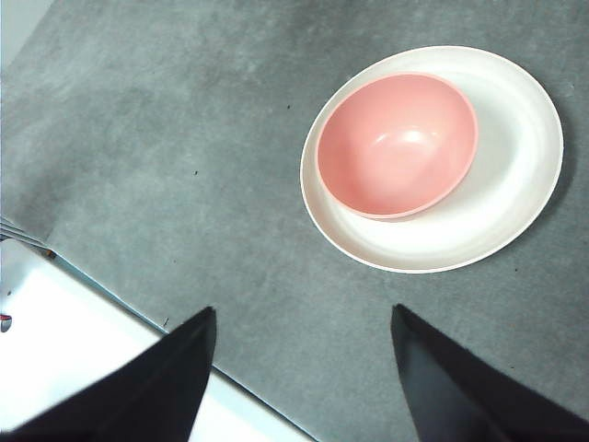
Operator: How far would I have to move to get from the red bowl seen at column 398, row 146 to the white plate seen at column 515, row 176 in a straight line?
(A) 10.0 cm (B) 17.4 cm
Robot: (A) 10.0 cm
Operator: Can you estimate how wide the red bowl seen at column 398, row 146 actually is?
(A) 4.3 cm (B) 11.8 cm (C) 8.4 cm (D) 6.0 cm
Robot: (B) 11.8 cm
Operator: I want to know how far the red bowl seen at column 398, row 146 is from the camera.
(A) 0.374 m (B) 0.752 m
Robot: (A) 0.374 m
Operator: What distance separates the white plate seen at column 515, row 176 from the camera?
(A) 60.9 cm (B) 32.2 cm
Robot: (B) 32.2 cm
